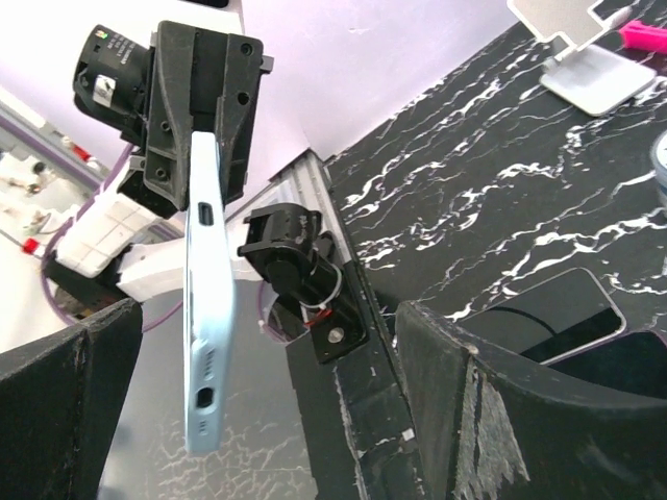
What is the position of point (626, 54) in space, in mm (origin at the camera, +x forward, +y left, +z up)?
(529, -322, 216)

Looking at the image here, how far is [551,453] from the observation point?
0.064 metres

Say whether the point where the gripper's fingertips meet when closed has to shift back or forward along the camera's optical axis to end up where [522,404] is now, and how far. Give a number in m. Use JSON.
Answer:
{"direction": "back", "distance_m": 0.076}

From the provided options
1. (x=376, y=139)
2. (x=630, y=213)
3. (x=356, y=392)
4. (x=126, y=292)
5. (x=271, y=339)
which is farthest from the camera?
(x=376, y=139)

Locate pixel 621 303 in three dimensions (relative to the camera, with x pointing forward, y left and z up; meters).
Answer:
(0.389, -0.234, -0.044)

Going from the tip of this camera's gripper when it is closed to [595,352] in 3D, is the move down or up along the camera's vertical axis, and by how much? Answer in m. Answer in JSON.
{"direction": "down", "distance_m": 0.061}

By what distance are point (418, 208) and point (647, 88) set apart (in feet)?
0.848

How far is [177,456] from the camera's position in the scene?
23.07 inches

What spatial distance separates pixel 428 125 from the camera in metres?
0.665

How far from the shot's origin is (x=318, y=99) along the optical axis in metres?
0.751

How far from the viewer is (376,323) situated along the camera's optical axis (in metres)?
0.531

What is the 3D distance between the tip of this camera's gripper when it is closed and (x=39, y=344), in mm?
68

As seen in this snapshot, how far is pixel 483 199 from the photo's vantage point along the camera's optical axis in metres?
0.533

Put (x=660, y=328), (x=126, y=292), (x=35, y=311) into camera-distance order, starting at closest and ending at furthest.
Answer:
1. (x=660, y=328)
2. (x=126, y=292)
3. (x=35, y=311)

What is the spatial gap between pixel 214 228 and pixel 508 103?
1.812 ft

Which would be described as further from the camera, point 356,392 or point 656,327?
point 356,392

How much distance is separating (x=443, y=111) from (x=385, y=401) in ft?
1.362

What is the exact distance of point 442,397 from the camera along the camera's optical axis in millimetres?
107

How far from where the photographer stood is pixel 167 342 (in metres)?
0.756

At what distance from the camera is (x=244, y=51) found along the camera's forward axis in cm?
27.6

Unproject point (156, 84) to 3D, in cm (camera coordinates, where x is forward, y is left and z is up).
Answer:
(26.8, 10.8, 10.1)

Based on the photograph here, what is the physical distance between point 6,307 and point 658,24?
2611mm

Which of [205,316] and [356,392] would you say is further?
[356,392]

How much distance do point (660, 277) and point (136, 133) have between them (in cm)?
43.7

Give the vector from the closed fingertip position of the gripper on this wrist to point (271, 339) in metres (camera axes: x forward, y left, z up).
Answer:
(0.457, 0.063, -0.101)

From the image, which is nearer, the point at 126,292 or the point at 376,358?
the point at 376,358

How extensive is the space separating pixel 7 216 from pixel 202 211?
131.8 cm
